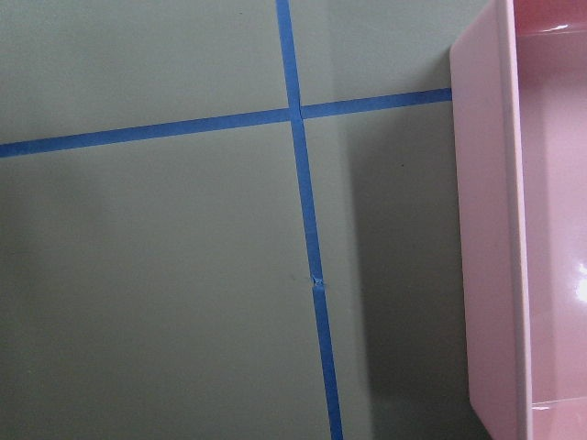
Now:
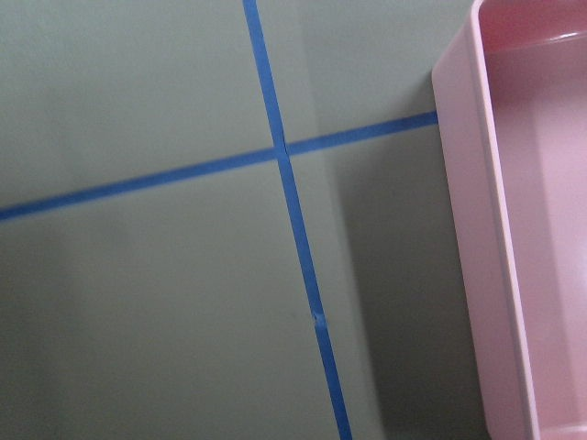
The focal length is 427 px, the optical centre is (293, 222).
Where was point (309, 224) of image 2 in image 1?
[317, 188]
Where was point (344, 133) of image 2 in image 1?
[359, 101]
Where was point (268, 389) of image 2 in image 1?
[261, 348]
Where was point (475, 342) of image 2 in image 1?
[467, 316]
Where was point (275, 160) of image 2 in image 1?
[289, 122]
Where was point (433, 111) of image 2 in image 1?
[448, 88]
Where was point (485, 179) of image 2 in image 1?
[499, 149]
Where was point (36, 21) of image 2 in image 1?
out of view
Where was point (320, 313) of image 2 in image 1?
[319, 276]
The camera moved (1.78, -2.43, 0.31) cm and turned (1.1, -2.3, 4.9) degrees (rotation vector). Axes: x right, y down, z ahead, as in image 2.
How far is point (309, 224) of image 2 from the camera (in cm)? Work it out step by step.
Match in image 1: (317, 188)
Lens distortion: small
With the camera's turn undone = (317, 188) rotated by (-1.1, 2.3, -4.9) degrees = (332, 193)
Parallax in y = 193 - 224 = -31 px
Pixels from centre = 193 - 222 = -29 px
Depth = (focal length × move down - pixels from centre × move ahead) / parallax = (427 × (-2.43) - (-29) × 0.31) / (-31) = (-1037.61 - (-8.99)) / (-31) = -1028.62 / (-31) = 33.2 cm
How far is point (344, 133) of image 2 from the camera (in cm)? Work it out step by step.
Match in image 1: (359, 101)
Lens distortion: small
With the camera's turn undone = (359, 101) rotated by (-1.1, 2.3, -4.9) degrees = (366, 103)
Parallax in y = 103 - 133 = -30 px
Pixels from centre = 103 - 222 = -119 px
Depth = (focal length × move down - pixels from centre × move ahead) / parallax = (427 × (-2.43) - (-119) × 0.31) / (-30) = (-1037.61 - (-36.89)) / (-30) = -1000.72 / (-30) = 33.4 cm
